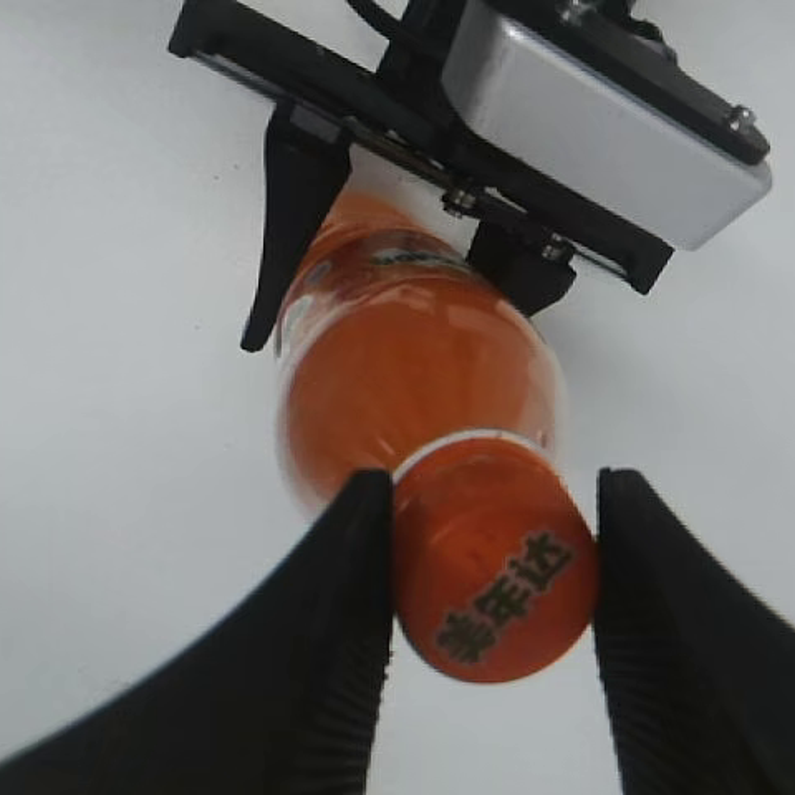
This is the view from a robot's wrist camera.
whats the distance to the orange cap near 494,580 from the gripper fingers
Roughly is fine. Reply in plain English. Answer: Something like 12 mm.
